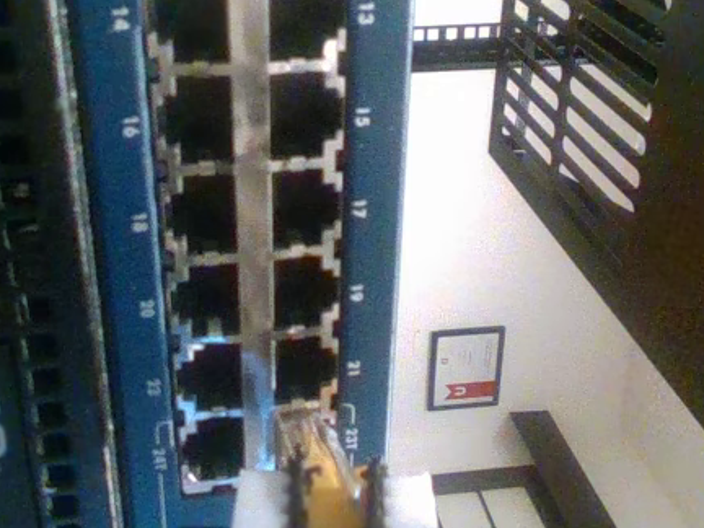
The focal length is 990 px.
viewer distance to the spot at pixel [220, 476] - 16.3 centimeters.
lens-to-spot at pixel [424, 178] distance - 384.9 centimeters.
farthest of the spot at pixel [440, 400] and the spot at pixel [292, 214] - The spot at pixel [440, 400].
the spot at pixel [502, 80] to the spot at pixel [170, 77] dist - 48.3 centimeters.
